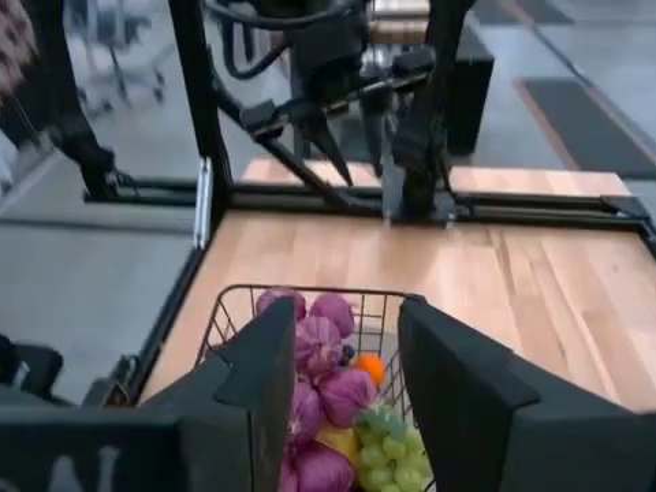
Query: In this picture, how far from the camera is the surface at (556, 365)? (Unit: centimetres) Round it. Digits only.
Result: 57
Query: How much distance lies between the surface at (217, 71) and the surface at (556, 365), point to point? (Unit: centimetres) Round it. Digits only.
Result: 64
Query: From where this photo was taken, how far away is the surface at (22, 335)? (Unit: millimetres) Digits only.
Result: 1637
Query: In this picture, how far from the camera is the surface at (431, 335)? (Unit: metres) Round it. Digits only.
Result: 0.08
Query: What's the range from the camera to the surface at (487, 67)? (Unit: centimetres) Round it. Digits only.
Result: 222
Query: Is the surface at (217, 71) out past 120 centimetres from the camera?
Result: No
